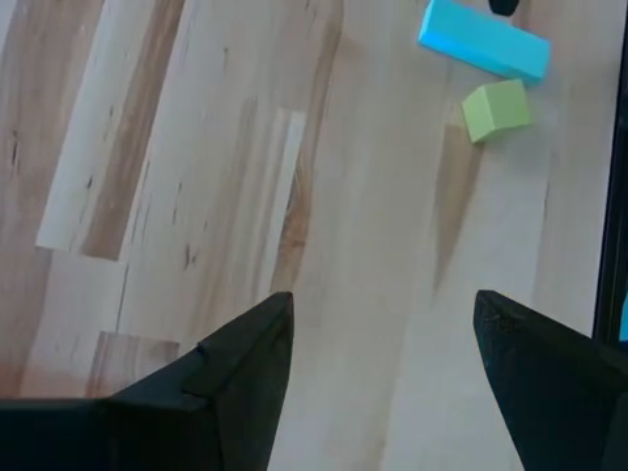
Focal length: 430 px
Input: how wide the light green block at column 495, row 106 is?
Output: 0.041 m
Input: What distance is the long teal block at column 462, row 33 from the camera at?
Output: 0.287 m
Input: Checking: how far is the light green block at column 495, row 106 from my camera right now?
Output: 0.270 m
